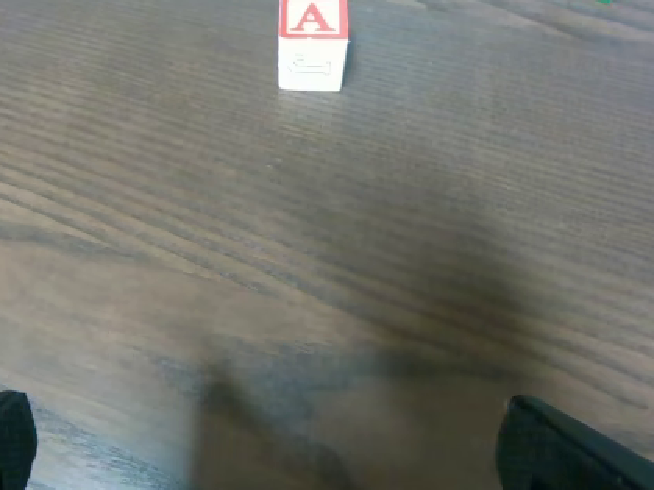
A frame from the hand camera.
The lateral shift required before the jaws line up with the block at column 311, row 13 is 0.023 m right.
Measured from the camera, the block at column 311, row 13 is 0.222 m away.
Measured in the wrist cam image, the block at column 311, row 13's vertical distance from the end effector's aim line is 0.064 m up.
